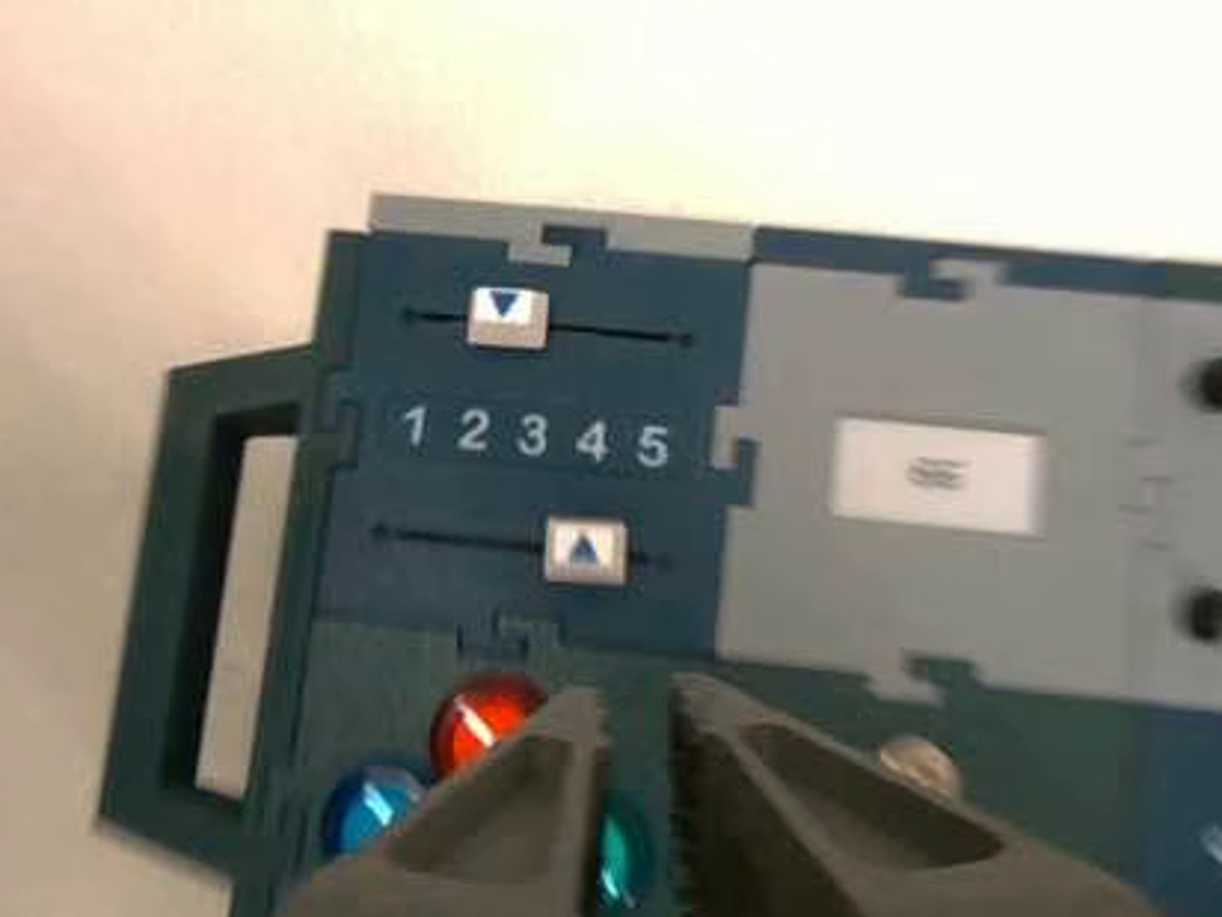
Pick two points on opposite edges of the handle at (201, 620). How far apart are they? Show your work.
Actual size ≈ 12.5 cm
Opposite edges: (168, 847), (240, 357)
Size in pixels = √((240 − 168)² + (847 − 357)²) = 495 px
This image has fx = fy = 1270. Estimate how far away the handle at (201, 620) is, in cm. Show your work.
Depth = focal length × actual size ÷ size in pixels = 1270 × 12.5 ÷ 495 = 32.1 cm
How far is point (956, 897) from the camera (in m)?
0.083
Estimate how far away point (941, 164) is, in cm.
41.3
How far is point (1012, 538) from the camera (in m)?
0.308
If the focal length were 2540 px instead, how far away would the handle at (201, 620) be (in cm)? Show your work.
Depth = focal length × actual size ÷ size in pixels = 2540 × 12.5 ÷ 495 = 64.1 cm
